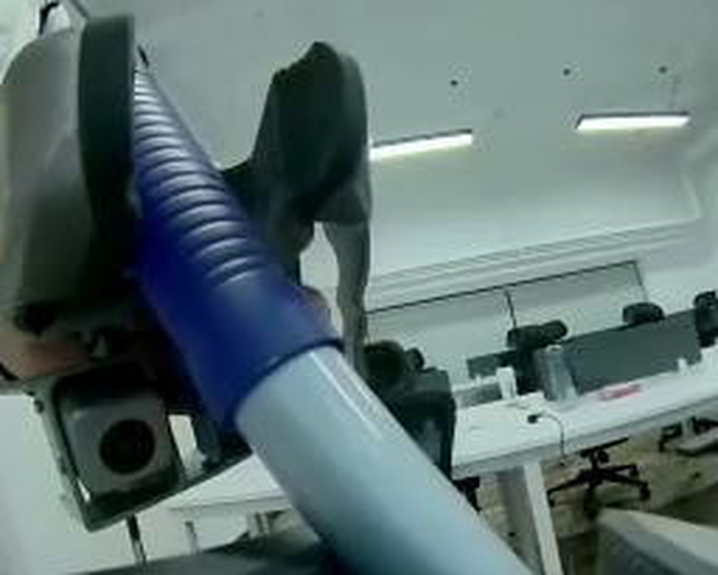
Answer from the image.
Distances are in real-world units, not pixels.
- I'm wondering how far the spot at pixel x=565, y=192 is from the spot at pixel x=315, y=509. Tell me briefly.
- 5.30 metres
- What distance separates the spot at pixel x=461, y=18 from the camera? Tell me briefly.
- Approximately 3.04 metres.
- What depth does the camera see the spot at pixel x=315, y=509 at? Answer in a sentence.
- The spot at pixel x=315, y=509 sits about 0.08 metres away.
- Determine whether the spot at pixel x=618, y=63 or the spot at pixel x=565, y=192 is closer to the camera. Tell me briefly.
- The spot at pixel x=618, y=63.
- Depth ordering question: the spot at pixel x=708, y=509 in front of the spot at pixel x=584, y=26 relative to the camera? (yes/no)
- Yes.
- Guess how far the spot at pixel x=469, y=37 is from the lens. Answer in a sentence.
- Its depth is about 3.26 metres.
